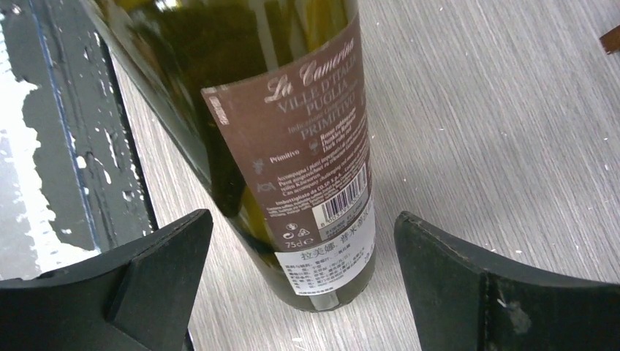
is the bottle right of your jaws?
no
In camera terms, the target is the white label at [322, 267]: what left/right, up/down and forward/back move should the bottle at [244, 67] make to get there?
right 2.1 centimetres, down 6.4 centimetres, forward 6.1 centimetres
